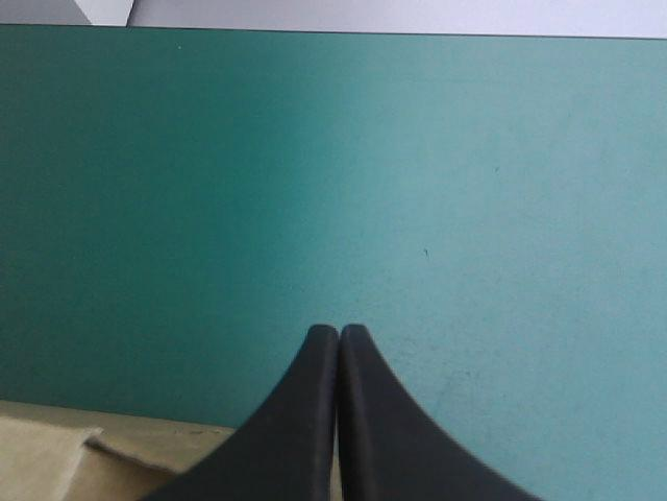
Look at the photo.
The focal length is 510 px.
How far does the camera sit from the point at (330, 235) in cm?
about 40.0 centimetres
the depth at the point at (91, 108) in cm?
about 46.2 centimetres
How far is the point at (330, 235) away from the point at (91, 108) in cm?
about 24.9 centimetres
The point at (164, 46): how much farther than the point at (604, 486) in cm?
about 19.0 centimetres
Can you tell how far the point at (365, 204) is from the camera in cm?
about 40.8 centimetres
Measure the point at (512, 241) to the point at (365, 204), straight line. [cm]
about 11.3 centimetres
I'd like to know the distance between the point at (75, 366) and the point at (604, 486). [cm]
about 35.5 centimetres
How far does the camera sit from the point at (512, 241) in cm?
about 37.6 centimetres
